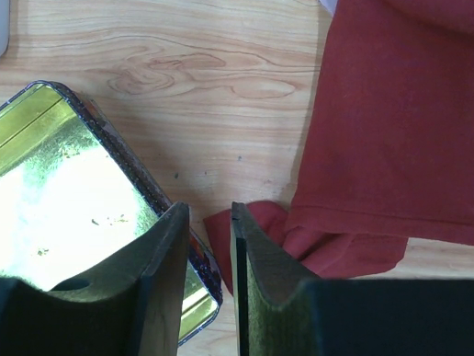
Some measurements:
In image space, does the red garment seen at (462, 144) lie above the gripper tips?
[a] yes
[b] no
[a] yes
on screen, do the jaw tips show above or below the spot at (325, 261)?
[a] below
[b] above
[b] above
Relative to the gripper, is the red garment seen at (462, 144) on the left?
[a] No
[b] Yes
[a] No
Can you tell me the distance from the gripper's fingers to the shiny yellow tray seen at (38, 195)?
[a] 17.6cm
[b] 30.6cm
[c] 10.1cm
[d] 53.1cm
[a] 17.6cm
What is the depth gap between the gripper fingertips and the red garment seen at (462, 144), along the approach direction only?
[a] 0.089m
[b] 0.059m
[b] 0.059m
